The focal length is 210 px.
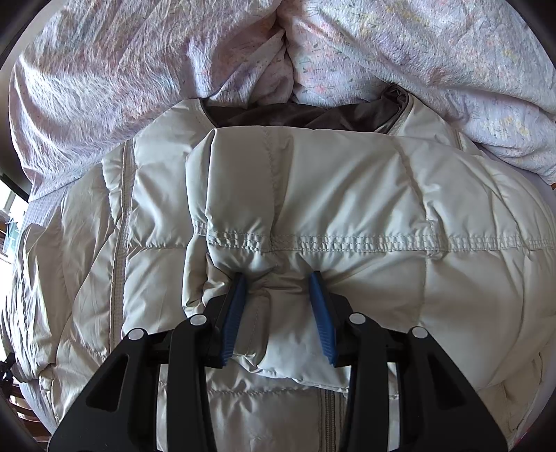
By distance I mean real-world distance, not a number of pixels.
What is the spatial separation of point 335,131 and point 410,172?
0.059m

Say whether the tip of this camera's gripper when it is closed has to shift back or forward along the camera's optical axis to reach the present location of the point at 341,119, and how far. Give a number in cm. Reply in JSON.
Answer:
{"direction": "forward", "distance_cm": 3.3}

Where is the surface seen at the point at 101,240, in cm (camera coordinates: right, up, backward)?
(-15.4, -1.2, -14.2)

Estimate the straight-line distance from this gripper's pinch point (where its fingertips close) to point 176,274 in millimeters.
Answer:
68

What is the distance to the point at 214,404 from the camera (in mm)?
91

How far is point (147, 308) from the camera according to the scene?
4.65 inches

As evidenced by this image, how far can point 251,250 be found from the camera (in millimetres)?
107

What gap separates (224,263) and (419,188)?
0.426 feet

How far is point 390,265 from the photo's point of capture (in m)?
0.108

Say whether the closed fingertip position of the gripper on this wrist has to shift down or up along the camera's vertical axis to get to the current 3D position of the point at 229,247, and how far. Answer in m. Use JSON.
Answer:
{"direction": "up", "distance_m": 0.026}

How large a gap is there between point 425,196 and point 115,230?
0.790ft

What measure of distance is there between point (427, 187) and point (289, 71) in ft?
0.525

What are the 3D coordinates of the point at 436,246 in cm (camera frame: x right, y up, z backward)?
(10.3, -1.2, -10.6)

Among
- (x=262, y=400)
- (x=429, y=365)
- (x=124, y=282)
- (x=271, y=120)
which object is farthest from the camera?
(x=271, y=120)

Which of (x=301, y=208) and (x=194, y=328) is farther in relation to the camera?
(x=301, y=208)

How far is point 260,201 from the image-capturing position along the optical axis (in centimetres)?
11.0

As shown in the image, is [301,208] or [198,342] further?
[301,208]

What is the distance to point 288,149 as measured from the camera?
11.9 cm

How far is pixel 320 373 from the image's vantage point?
0.305 ft

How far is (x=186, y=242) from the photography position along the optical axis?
0.138 meters

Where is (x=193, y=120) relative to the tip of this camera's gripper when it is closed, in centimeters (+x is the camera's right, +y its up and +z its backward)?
(-7.2, 12.8, -2.8)

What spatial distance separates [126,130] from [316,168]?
22.1cm

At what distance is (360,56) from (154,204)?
0.723ft

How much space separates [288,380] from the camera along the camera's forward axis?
100 millimetres

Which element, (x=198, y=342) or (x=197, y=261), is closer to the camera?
(x=198, y=342)

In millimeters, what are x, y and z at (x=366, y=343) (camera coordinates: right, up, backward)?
(31, -40, -61)

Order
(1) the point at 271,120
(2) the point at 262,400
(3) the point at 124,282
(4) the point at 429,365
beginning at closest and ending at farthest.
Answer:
(4) the point at 429,365 < (2) the point at 262,400 < (3) the point at 124,282 < (1) the point at 271,120
